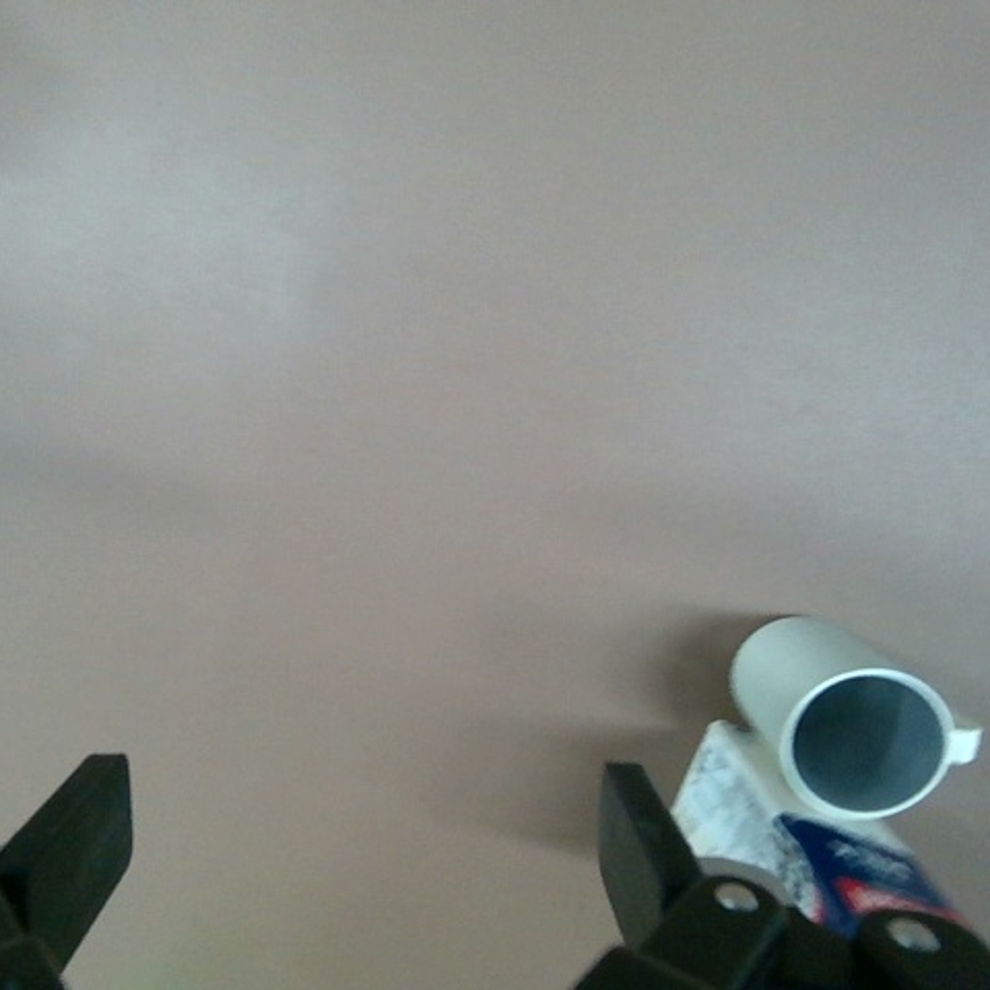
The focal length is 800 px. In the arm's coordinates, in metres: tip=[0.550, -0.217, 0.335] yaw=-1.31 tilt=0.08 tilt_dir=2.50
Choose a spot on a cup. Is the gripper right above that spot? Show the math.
Cup: pixel (861, 737)
Going straight down, the gripper lands at: (436, 527)
Error right in the picture ≈ 0.247 m
Error up in the picture ≈ -0.118 m
Picture right, in the arm's axes = (cos(yaw), sin(yaw)) = (cos(-1.31), sin(-1.31)) = (0.258, -0.966)
Picture up, in the arm's axes = (-sin(yaw), cos(yaw)) = (0.966, 0.258)
Move = error right · picture right + error up · picture up = 0.247 · (0.258, -0.966) + (-0.118) · (0.966, 0.258) = (-0.050, -0.269) m
Goal = tip + move = (0.550, -0.217) + (-0.050, -0.269) = (0.500, -0.486) m
Length of the move = √((-0.050)² + (-0.269)²) = 0.274 m
Lined up (within 0.02 m)? 0.274 ≥ 0.02, so no
